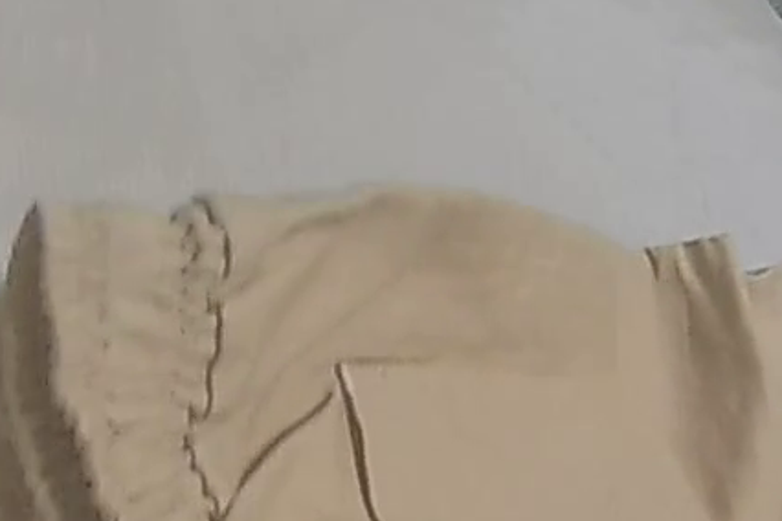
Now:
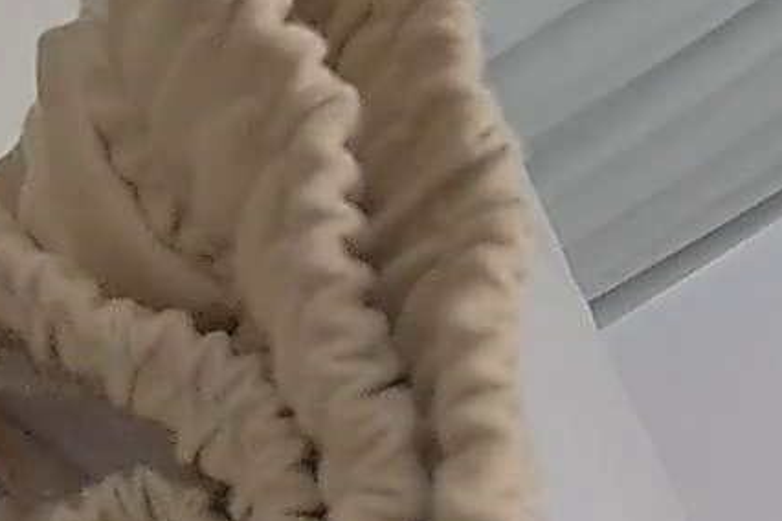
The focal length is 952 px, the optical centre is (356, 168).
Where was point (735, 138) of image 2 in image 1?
out of view
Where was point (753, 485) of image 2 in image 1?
out of view
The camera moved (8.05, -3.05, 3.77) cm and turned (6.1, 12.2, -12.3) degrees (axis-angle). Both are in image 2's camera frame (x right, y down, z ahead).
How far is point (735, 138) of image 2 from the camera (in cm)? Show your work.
In image 1: out of view, so can't triangulate
Estimated depth ≈ 192.0 cm
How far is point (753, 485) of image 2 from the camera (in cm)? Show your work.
In image 1: out of view, so can't triangulate
Estimated depth ≈ 196.1 cm
